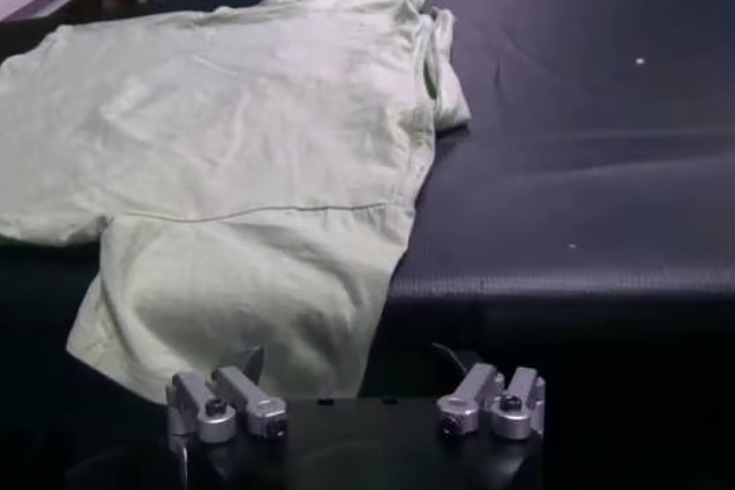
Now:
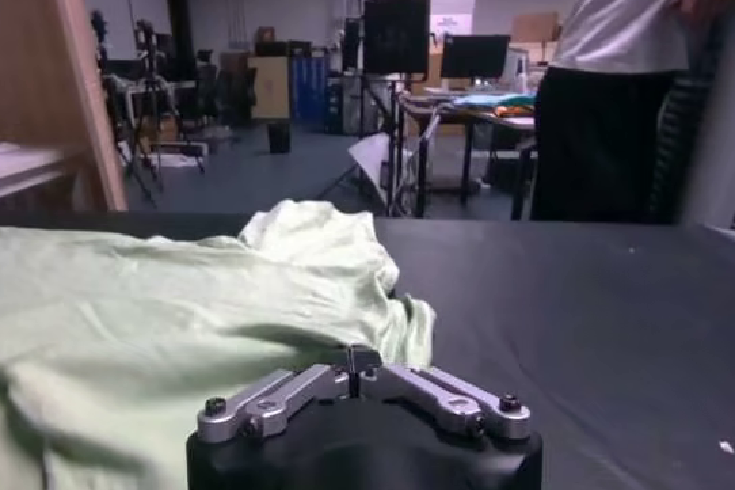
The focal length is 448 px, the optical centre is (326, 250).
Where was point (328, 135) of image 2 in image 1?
out of view
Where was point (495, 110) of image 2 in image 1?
out of view
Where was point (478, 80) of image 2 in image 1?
out of view
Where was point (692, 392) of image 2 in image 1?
[636, 39]
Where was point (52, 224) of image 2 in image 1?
[127, 16]
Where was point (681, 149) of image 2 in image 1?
out of view
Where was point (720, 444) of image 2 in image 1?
[639, 61]
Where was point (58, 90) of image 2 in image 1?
out of view
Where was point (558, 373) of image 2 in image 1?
[541, 43]
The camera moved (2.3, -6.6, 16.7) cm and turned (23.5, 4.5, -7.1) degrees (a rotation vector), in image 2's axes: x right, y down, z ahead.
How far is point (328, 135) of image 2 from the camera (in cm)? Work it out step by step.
Same point in image 1: out of view, so can't triangulate
Depth by eye: about 647.4 cm
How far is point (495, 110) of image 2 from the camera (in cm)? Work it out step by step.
Same point in image 1: out of view, so can't triangulate
Depth by eye: about 161.9 cm
